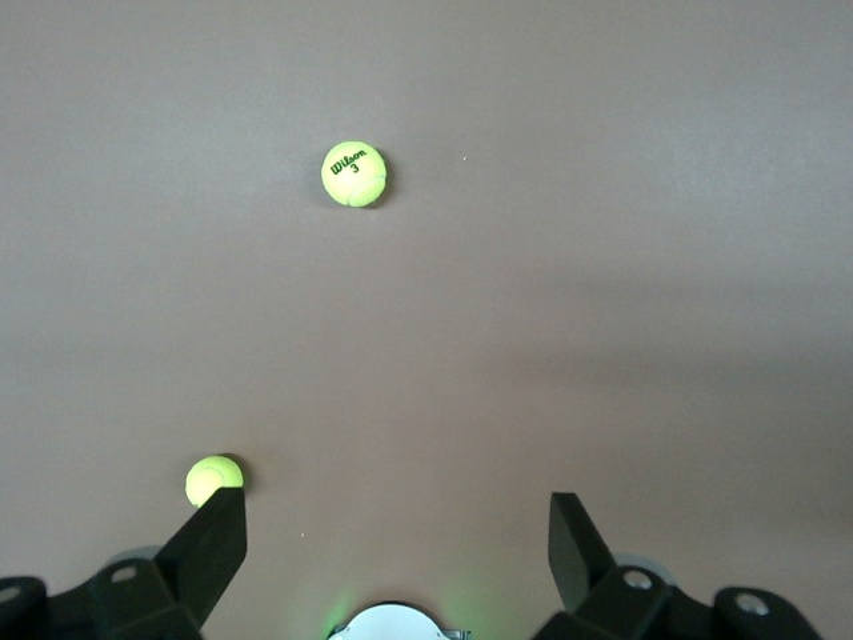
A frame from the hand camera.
<question>Edge to edge, how wide is the tennis ball seen at (353, 172)? No need to be exact.</question>
<answer>Looks like 3 inches.</answer>
